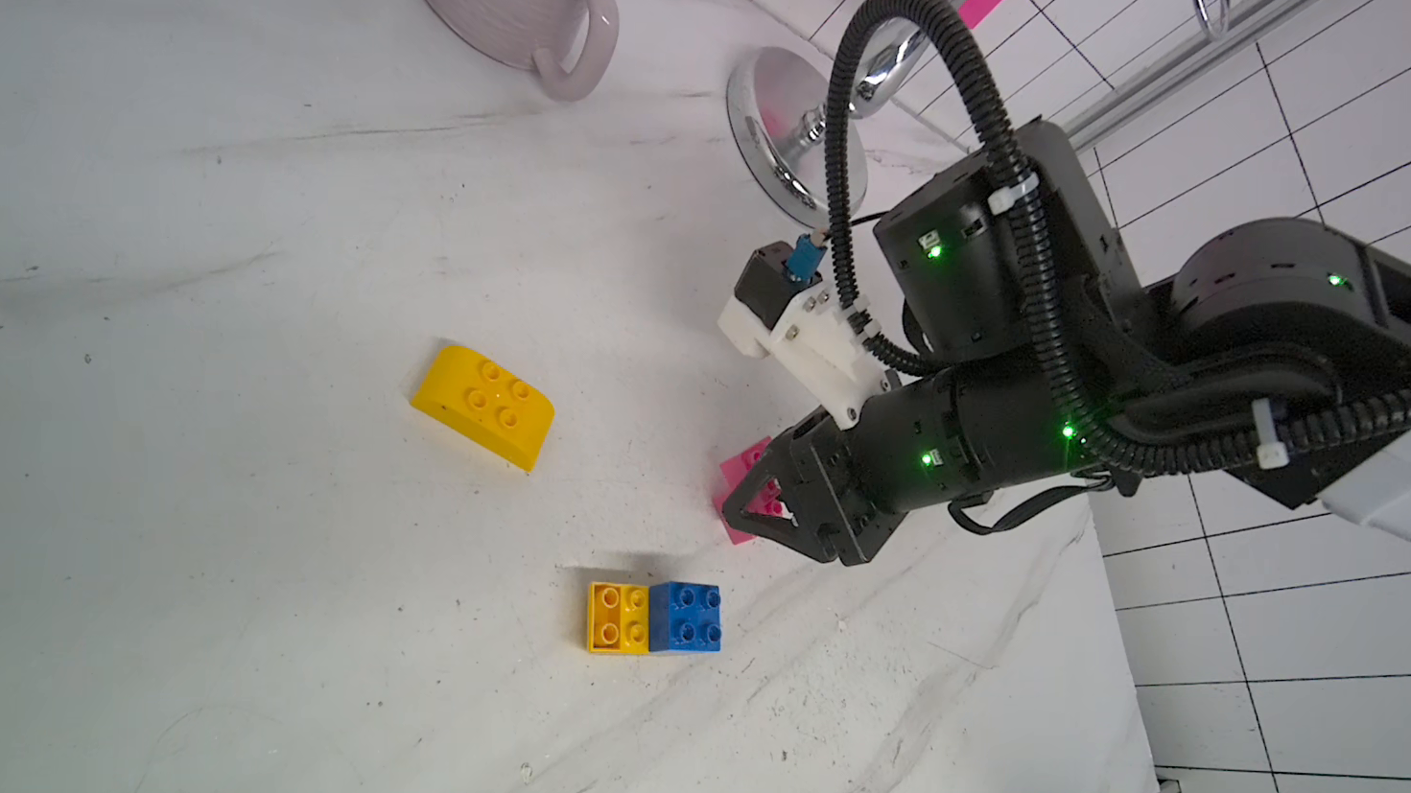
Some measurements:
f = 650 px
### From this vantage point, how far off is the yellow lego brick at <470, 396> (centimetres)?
30.0 centimetres

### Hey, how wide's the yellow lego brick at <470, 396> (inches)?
1.4 inches

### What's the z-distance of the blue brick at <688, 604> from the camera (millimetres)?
322 millimetres

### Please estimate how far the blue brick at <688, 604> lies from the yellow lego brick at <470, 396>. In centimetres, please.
14.0 centimetres

